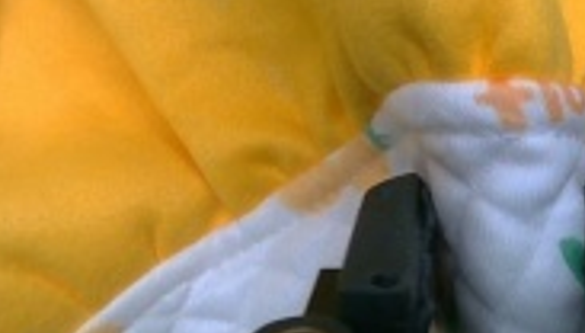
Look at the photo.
Prompt: The surface at (234, 40) is how far from the camera? No need to be exact.
Response: 125 millimeters

Prompt: The white quilted cloth at pixel (506, 289) is how far from the camera? No need to be exact.
Response: 76 millimeters

Prompt: The surface at (91, 65) is how far from the camera? No need to be exact.
Response: 137 millimeters

Prompt: The surface at (81, 171) is how far from the camera? No need to be exact.
Response: 126 millimeters

